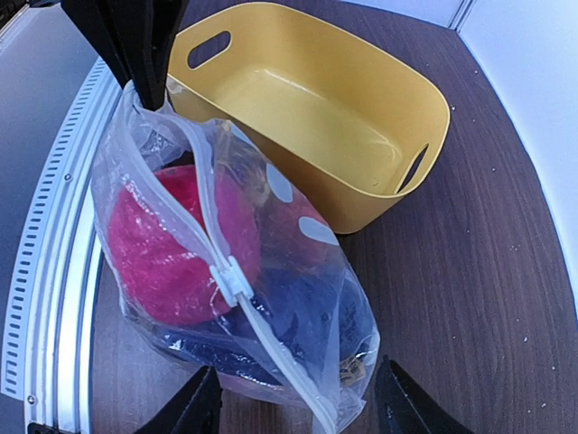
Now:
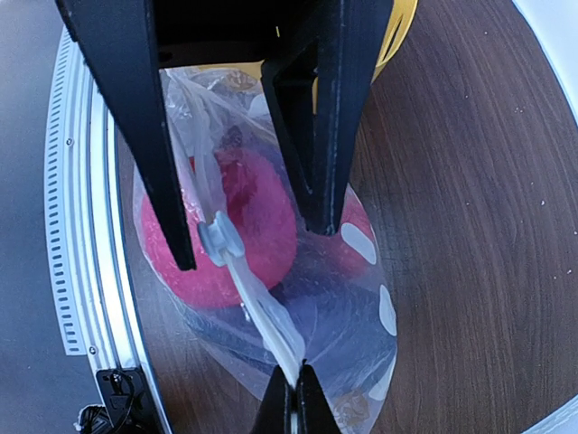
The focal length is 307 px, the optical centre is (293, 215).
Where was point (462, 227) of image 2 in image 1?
[446, 359]
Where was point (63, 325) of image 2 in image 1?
[6, 362]
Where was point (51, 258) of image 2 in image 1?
[14, 288]
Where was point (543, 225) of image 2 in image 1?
[523, 360]
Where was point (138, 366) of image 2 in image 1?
[77, 432]
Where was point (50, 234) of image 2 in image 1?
[19, 263]
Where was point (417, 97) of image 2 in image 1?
[422, 226]
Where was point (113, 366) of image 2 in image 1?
[49, 424]
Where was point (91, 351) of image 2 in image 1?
[29, 400]
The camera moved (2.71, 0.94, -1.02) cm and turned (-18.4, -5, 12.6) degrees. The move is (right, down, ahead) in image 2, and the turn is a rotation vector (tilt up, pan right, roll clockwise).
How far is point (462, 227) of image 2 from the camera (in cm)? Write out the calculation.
Match in image 1: (446, 359)
Lens distortion: too large to triangulate
Depth by eye: about 32.1 cm
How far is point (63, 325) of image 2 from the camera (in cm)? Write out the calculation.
Match in image 1: (6, 362)
Lens distortion: too large to triangulate
Depth by eye: about 30.1 cm
